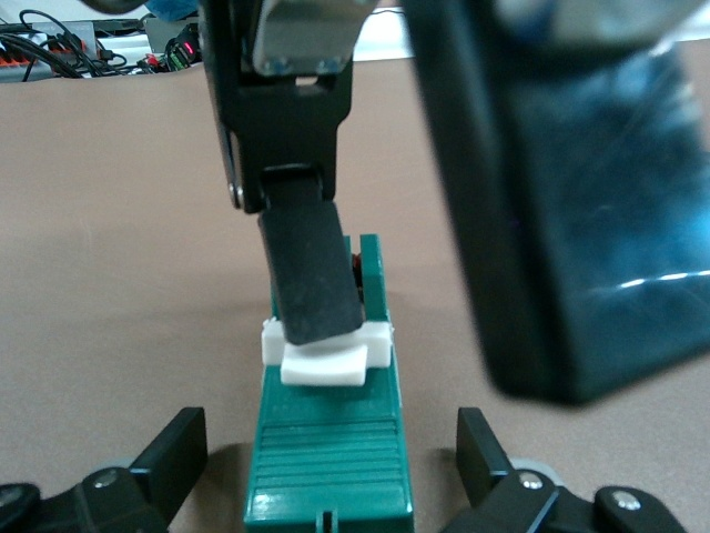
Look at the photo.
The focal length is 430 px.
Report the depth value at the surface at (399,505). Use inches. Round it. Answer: approx. 4 inches
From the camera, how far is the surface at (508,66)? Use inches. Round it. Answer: approx. 4 inches
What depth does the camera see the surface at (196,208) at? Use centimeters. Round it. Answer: approx. 30 centimeters
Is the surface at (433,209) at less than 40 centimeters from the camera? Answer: yes
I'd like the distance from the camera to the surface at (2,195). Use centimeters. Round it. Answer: approx. 32 centimeters
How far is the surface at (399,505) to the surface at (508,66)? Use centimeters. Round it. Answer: approx. 11 centimeters
